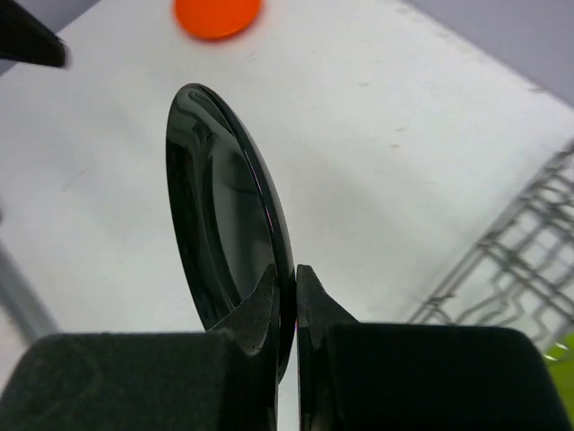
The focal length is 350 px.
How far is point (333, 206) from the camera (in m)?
0.464
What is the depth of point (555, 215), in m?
0.431
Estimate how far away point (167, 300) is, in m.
0.447
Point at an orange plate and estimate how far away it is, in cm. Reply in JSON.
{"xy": [218, 16], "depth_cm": 56.7}
